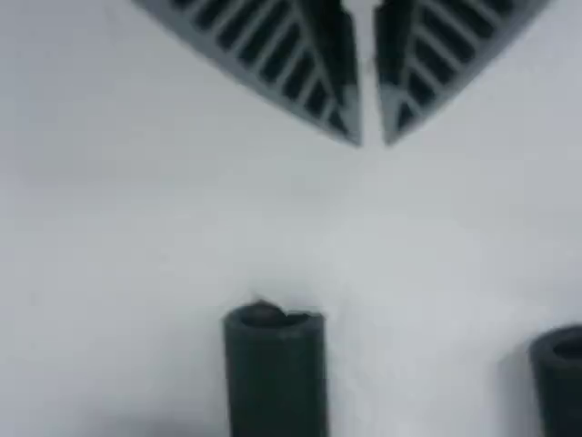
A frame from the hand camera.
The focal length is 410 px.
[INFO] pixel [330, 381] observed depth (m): 0.148
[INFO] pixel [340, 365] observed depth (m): 0.149
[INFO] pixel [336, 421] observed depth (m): 0.144
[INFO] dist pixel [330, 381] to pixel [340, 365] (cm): 0.7
